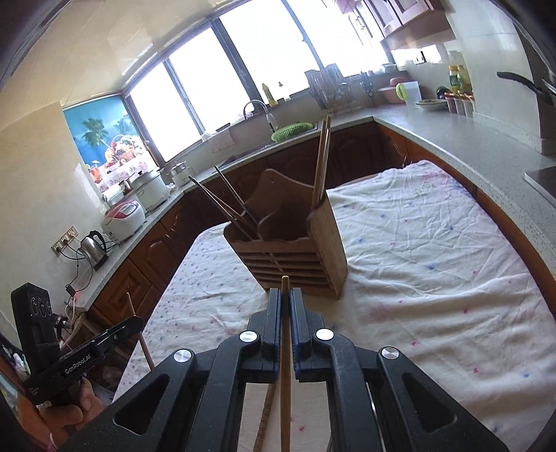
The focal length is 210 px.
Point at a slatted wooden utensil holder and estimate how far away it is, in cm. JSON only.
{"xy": [298, 243], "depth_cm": 24.2}
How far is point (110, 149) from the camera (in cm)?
138.2
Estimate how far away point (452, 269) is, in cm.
22.0
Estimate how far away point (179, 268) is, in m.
0.565
